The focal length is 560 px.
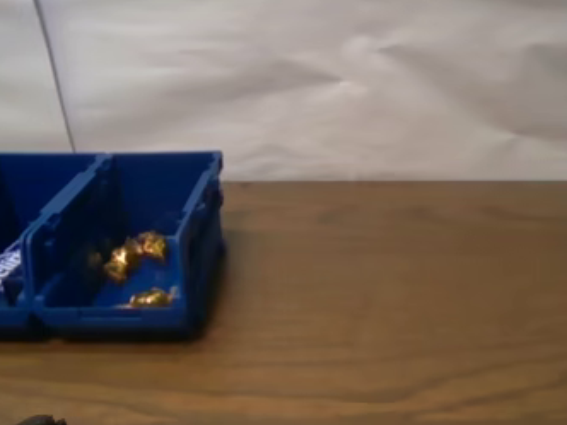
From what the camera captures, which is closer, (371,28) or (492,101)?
(371,28)

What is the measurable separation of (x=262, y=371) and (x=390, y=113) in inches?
13.07

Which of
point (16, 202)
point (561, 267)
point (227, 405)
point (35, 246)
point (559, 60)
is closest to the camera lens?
point (227, 405)

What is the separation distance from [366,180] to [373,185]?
0.011 meters

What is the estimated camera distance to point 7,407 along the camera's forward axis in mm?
338

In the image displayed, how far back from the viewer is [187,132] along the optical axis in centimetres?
58.6

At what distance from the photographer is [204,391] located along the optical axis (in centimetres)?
34.1

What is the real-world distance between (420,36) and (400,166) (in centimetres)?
13.7

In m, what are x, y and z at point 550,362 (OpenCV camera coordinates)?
(0.176, 0.099, 0.347)

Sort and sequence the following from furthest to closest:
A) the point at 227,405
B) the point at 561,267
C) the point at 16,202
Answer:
the point at 16,202 > the point at 561,267 > the point at 227,405

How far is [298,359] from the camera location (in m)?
0.364

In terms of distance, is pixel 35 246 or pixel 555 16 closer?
pixel 35 246

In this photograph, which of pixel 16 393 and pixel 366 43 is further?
pixel 366 43

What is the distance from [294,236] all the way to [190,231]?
0.503 ft

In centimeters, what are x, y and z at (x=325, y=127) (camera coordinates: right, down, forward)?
(4.5, -8.9, 59.5)

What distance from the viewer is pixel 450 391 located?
0.329 metres

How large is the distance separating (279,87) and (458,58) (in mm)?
181

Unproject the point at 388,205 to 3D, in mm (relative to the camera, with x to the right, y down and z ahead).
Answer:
(108, -7, 568)

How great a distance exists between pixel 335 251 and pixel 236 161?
0.188 m

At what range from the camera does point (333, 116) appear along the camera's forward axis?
58.5 cm

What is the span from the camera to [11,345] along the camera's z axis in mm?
389

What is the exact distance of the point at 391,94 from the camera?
1.887 feet

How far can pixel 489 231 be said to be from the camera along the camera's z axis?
0.511 metres
